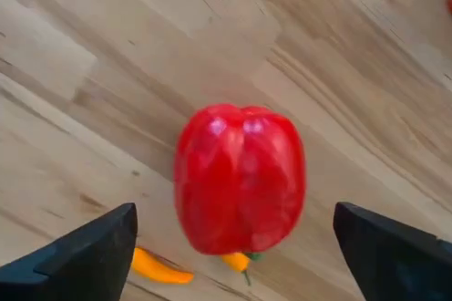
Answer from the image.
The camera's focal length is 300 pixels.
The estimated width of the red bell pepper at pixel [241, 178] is seven centimetres.
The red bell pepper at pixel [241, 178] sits fourteen centimetres from the camera.
